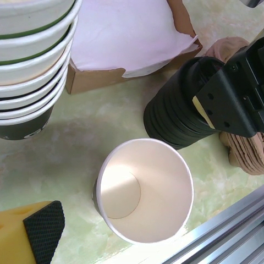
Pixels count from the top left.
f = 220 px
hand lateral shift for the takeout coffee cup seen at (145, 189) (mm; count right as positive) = -28
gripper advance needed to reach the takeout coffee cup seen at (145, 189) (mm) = 137
